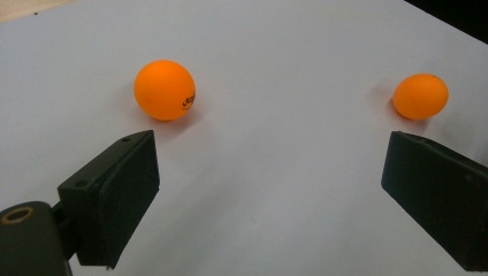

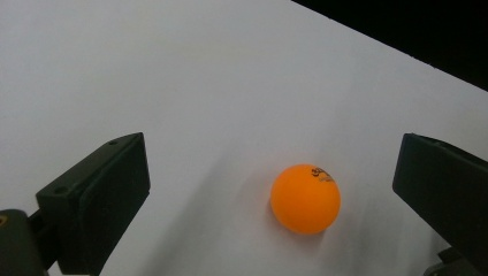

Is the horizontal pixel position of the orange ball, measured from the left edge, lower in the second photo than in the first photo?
No.
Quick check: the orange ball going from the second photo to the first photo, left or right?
Left.
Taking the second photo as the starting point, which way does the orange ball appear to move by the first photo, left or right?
Left.
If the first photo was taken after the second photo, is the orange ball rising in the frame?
Yes.
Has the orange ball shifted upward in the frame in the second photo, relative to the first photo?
No.
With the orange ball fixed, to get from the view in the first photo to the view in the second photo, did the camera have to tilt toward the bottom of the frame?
No.
